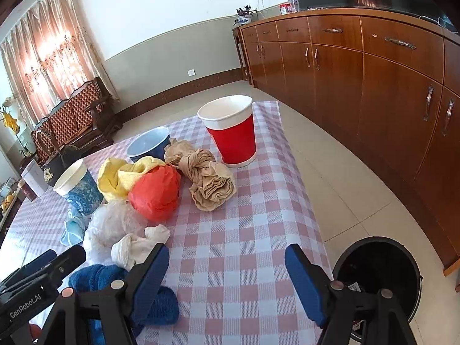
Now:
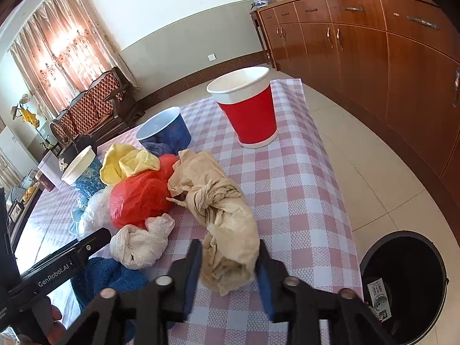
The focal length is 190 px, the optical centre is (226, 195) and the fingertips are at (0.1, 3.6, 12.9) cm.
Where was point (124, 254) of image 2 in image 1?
[128, 259]
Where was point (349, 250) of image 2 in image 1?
[320, 250]
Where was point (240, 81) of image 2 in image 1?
[227, 109]
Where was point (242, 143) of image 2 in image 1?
[226, 163]
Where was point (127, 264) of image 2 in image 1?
[130, 269]
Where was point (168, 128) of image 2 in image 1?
[159, 147]
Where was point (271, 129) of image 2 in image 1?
[252, 151]
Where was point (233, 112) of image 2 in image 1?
[220, 136]
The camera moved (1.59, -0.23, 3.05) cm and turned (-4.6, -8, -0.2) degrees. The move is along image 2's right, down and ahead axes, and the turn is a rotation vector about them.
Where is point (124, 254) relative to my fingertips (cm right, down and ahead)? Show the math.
Match in image 1: (128, 259)
Lens distortion: large, but it mostly cancels out here
With the camera's turn undone = (128, 259) rotated by (4.6, 8, 0.2) degrees = (161, 239)
Parallax in x = 161 − 124 = 37 px
Pixels from centre = 161 − 226 = -65 px
Depth = (focal length × move right − pixels from centre × move ahead) / parallax = (190 × 1.59 − (-65) × 3.05) / 37 = (302.1 − (-198.25)) / 37 = 500.35 / 37 = 13.5 cm
Right of the camera ≈ -8.4 cm
Down from the camera ≈ 4.8 cm
Offset = (right, down, depth) − fingertips = (-8.4, 4.8, 13.5) − (0.1, 3.6, 12.9) = (-8.5, 1.2, 0.6) cm
Between the fingers? no
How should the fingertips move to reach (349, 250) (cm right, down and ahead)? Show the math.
Match in image 1: (320, 250)
Lens distortion: too large to triangulate
Estimated depth ≈ 12.9 cm
Right of the camera ≈ 10.3 cm
Down from the camera ≈ 4.6 cm
Offset = (right, down, depth) − fingertips = (10.3, 4.6, 12.9) − (0.1, 3.6, 12.9) = (10.2, 1.0, 0.0) cm
Between the fingers? no
